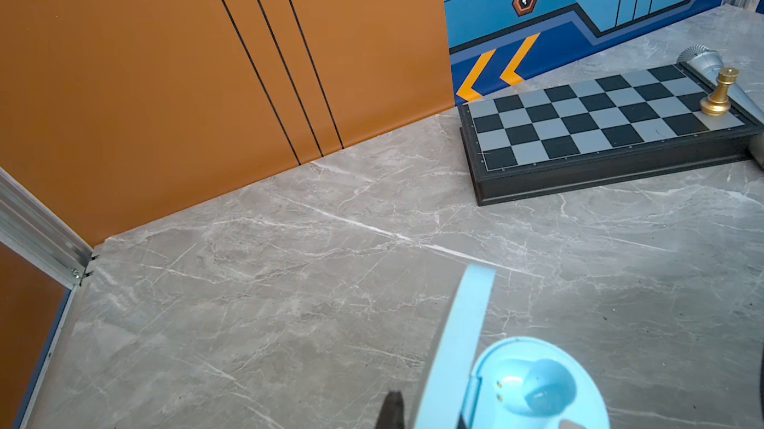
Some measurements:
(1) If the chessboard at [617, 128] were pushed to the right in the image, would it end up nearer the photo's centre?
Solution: no
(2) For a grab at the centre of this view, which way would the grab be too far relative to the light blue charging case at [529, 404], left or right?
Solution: left
